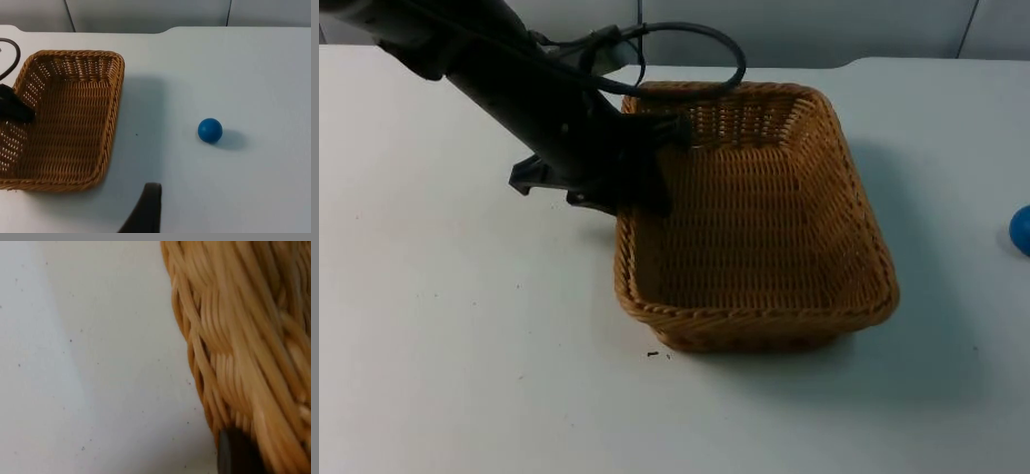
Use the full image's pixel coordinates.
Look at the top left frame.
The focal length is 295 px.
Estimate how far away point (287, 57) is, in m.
0.638
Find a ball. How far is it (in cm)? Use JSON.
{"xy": [209, 131], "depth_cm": 50.0}
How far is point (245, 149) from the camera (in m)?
0.513
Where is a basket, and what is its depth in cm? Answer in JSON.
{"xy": [114, 106], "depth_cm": 50.3}
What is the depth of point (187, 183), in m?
0.482
